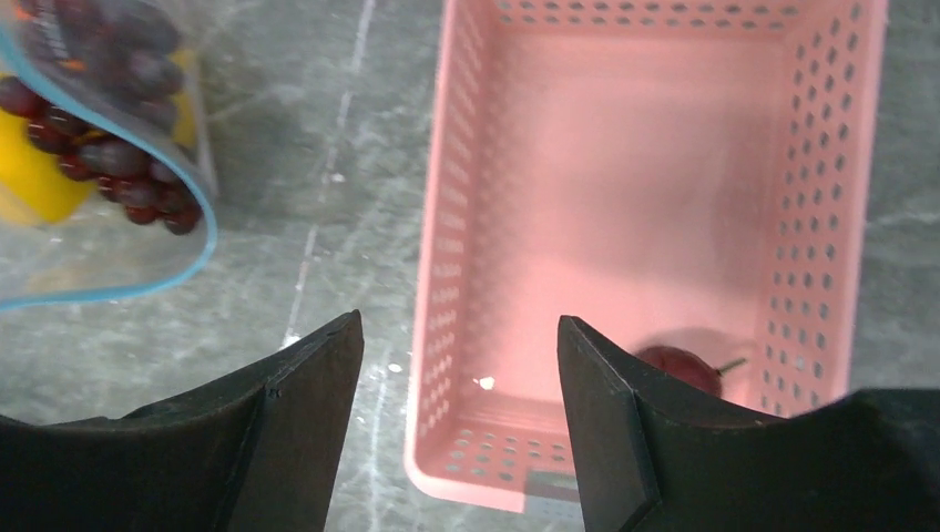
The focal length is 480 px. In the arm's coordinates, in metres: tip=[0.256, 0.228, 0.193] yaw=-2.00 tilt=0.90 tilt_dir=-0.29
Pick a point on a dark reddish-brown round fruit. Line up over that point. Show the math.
Dark reddish-brown round fruit: at (47, 139)
Spot straight below the gripper: (517, 295)
Gap right in the image ≈ -0.236 m
Gap up in the image ≈ 0.087 m
Image right, in the arm's axes = (cos(yaw), sin(yaw)) = (cos(-2.00), sin(-2.00)) = (-0.416, -0.909)
Image up, in the arm's axes = (-sin(yaw), cos(yaw)) = (0.909, -0.416)
Move = gap right · image right + gap up · image up = -0.236 · (-0.416, -0.909) + 0.087 · (0.909, -0.416) = (0.177, 0.178) m
New position = tip + move = (0.256, 0.228) + (0.177, 0.178) = (0.433, 0.406) m
Length of the move = √(0.177² + 0.178²) = 0.251 m
Already lined up (within 0.02 m)? 0.251 ≥ 0.02, so no
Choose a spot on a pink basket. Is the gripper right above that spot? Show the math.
Pink basket: at (654, 126)
Spot straight below the gripper: (517, 295)
Gap right in the image ≈ 0.090 m
Gap up in the image ≈ 0.111 m
Image right, in the arm's axes = (cos(yaw), sin(yaw)) = (cos(-2.00), sin(-2.00)) = (-0.416, -0.909)
Image up, in the arm's axes = (-sin(yaw), cos(yaw)) = (0.909, -0.416)
Move = gap right · image right + gap up · image up = 0.090 · (-0.416, -0.909) + 0.111 · (0.909, -0.416) = (0.063, -0.128) m
New position = tip + move = (0.256, 0.228) + (0.063, -0.128) = (0.319, 0.100) m
Length of the move = √(0.063² + (-0.128)²) = 0.143 m
Lined up (within 0.02 m)? 0.143 ≥ 0.02, so no
